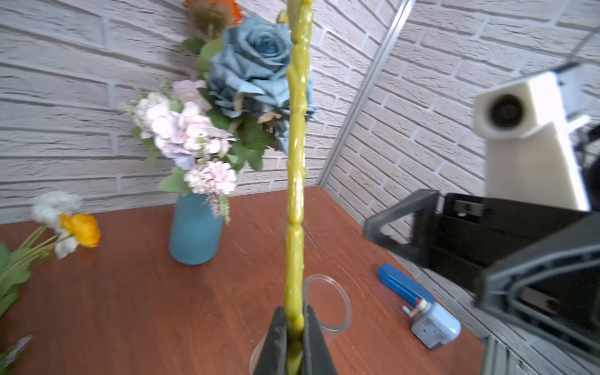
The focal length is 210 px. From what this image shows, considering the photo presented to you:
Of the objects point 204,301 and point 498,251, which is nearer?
point 498,251

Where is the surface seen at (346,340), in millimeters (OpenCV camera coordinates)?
(110, 286, 445)

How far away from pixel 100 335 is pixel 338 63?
2.625ft

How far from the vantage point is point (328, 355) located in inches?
2.59

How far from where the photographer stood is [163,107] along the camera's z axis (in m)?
0.258

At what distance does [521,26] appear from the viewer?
51.4 cm

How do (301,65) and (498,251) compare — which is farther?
(498,251)

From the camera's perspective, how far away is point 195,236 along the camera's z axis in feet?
1.317

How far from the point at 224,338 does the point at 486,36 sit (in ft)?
2.976

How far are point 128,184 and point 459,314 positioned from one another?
100.4cm

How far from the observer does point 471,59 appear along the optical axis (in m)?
0.584

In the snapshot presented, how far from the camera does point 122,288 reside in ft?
1.182

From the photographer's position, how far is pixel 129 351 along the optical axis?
0.304 metres

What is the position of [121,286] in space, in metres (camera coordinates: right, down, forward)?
(-0.298, 0.146, 0.362)

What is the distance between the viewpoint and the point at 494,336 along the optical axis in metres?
0.619

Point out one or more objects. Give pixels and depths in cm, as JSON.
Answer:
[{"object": "hydrangea stem", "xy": [295, 162], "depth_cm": 8.2}]

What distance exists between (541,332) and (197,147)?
0.298 metres
